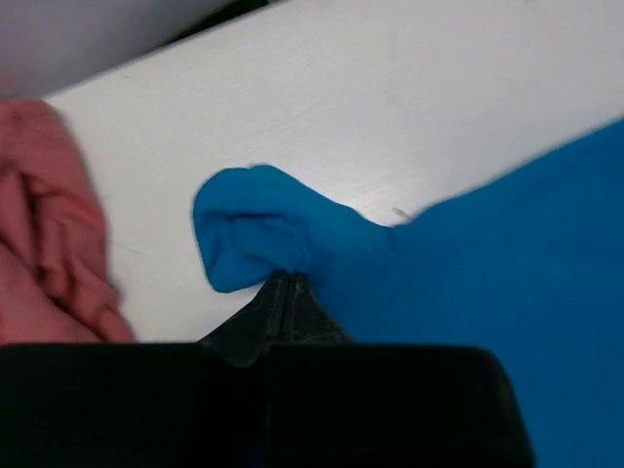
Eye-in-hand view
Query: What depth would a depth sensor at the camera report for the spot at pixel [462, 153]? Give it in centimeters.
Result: The camera is 25.4 centimetres from the spot at pixel [462, 153].
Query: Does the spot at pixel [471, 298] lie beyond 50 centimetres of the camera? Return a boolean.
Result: false
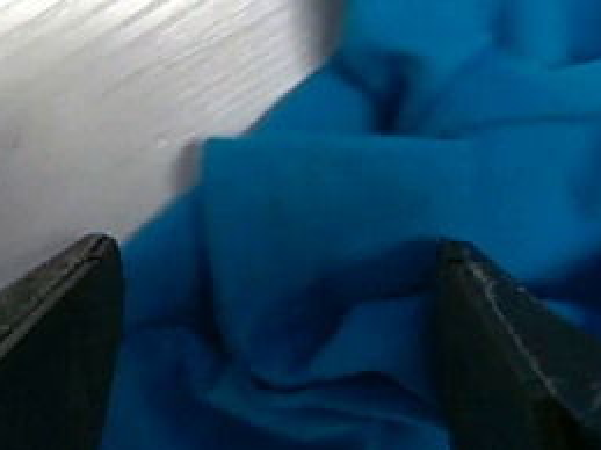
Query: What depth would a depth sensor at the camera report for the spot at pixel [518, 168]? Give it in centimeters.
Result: The camera is 15.7 centimetres from the spot at pixel [518, 168].
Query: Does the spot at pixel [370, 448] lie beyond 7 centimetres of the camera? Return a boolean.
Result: true
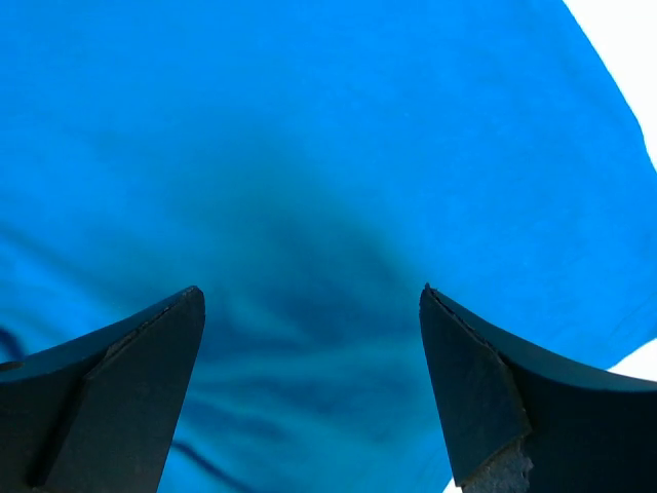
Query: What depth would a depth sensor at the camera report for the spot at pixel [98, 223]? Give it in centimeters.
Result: The camera is 17.6 centimetres from the spot at pixel [98, 223].
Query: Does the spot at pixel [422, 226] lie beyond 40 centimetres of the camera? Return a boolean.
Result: false
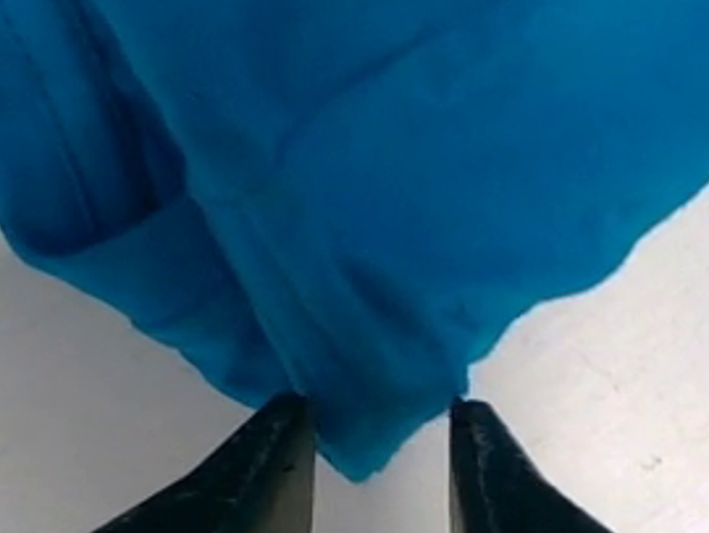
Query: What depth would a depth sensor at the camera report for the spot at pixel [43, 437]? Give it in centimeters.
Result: The camera is 17.2 centimetres from the spot at pixel [43, 437].
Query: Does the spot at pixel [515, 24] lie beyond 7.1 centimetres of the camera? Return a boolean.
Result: true
